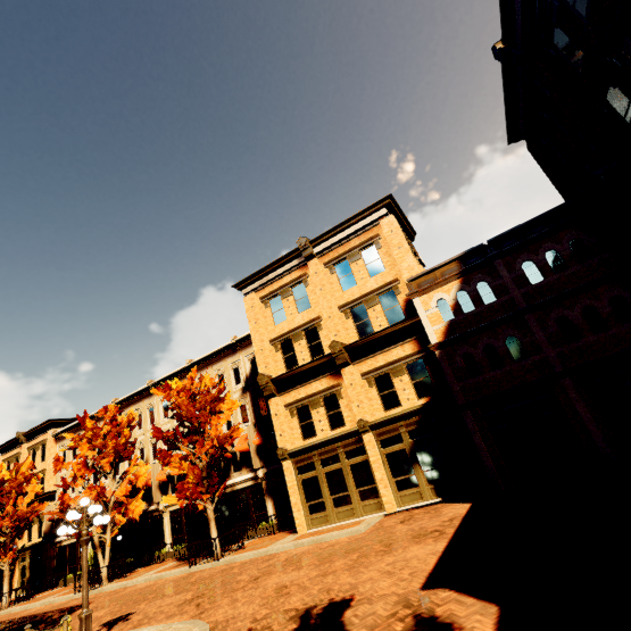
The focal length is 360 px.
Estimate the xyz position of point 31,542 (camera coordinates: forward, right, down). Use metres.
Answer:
(36.46, -27.69, 22.08)

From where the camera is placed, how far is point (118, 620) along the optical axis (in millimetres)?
13138

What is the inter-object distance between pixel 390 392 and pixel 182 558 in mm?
18165

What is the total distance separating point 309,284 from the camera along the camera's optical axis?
22.2 metres

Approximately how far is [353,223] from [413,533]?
1545 cm

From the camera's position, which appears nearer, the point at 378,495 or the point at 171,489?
the point at 378,495

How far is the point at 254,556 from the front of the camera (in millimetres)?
17287

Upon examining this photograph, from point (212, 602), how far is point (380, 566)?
5.69 metres

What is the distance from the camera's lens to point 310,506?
1931 cm

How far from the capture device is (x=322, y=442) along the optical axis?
1922 centimetres

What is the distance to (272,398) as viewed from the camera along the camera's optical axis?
70.8ft

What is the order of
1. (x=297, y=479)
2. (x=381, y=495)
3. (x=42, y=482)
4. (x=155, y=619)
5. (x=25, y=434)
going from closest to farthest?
(x=155, y=619)
(x=381, y=495)
(x=297, y=479)
(x=42, y=482)
(x=25, y=434)

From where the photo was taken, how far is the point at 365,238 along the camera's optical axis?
2106 cm

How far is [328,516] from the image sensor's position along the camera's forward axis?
61.0 feet

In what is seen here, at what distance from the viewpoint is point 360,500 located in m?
18.1

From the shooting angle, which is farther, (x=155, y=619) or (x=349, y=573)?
(x=155, y=619)

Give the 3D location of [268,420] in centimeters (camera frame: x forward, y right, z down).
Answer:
(2627, -331, 740)

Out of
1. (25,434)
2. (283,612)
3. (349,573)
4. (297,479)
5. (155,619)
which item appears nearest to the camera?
(283,612)

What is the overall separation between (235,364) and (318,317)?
35.7ft

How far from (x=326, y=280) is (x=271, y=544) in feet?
46.9

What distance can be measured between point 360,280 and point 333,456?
31.4ft

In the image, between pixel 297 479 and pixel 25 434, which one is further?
pixel 25 434

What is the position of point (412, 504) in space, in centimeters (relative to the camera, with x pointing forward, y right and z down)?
(1679, 438, 849)
